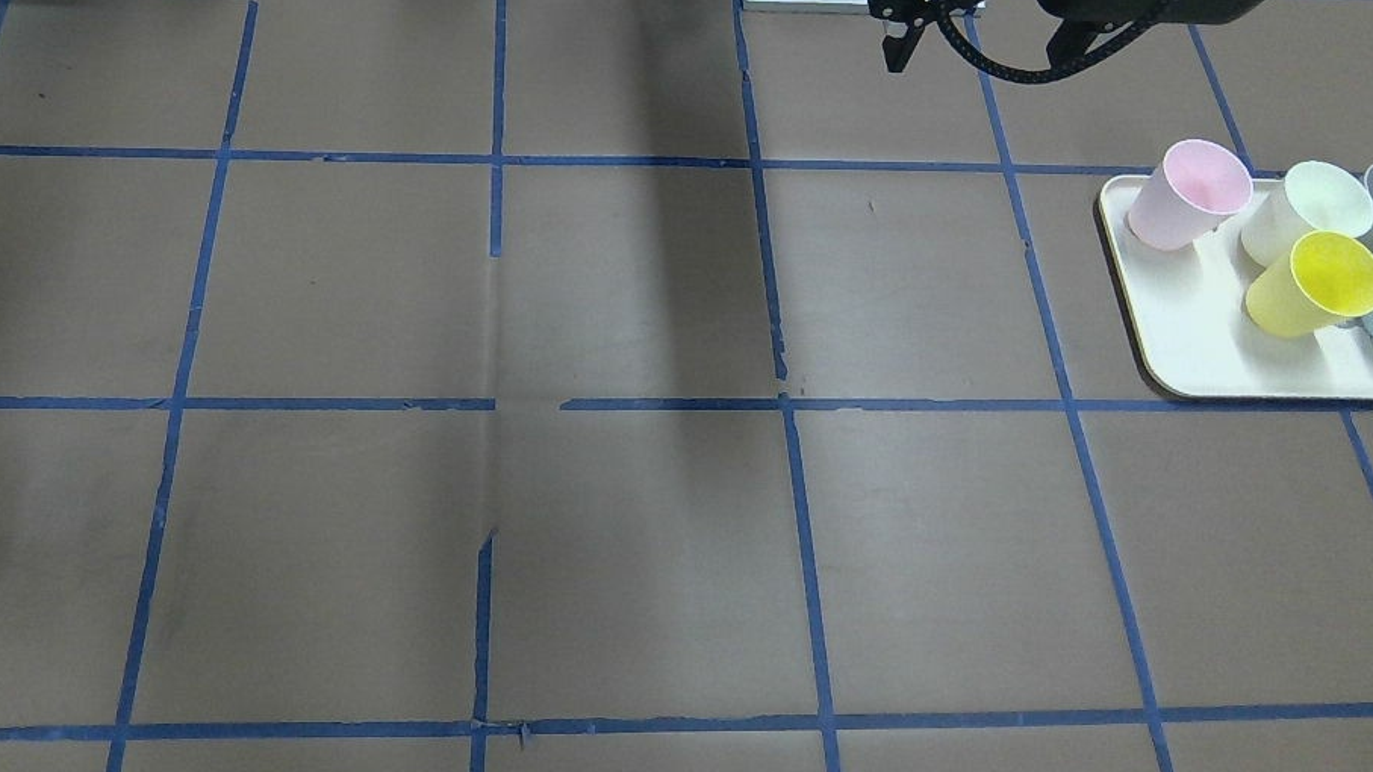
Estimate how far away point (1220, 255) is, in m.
0.950
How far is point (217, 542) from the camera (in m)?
0.794
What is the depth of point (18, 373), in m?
0.847
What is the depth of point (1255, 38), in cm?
109.0
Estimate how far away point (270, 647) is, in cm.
75.4
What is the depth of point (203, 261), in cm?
90.6
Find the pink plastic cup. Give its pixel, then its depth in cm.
(1196, 183), 94.0 cm
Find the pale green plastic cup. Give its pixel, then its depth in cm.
(1322, 197), 92.3 cm
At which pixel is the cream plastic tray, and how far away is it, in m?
(1192, 330), 0.911 m
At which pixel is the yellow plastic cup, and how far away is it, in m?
(1328, 276), 0.893 m
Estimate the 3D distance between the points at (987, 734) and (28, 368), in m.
0.781
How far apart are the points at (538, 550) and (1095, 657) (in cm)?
41.7
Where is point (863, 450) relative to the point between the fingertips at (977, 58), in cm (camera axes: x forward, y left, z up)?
27.9, -1.4, -26.5
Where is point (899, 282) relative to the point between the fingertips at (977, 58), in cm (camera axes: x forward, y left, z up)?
35.6, -6.7, -13.3
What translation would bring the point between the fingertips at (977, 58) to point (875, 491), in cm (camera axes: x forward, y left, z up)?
26.3, -1.9, -29.4
